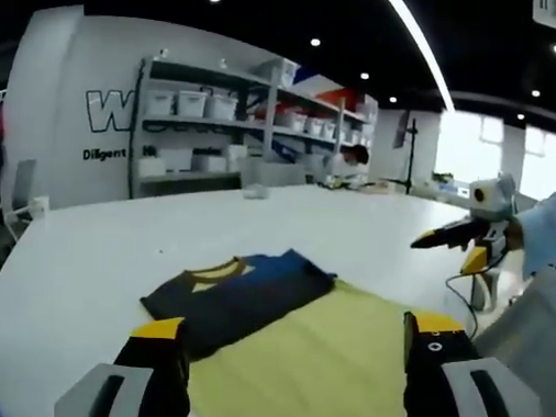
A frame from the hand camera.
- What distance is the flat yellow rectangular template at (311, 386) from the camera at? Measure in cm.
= 20.3
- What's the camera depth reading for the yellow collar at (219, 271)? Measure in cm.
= 43.9
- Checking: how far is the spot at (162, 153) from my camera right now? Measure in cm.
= 212.9
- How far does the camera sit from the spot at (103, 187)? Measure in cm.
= 202.5
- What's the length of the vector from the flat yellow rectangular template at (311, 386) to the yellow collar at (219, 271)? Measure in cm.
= 29.0
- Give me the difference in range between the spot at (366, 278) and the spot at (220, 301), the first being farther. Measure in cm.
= 10.8
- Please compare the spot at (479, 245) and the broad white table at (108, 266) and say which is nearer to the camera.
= spot at (479, 245)
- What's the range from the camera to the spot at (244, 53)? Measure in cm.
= 278.6
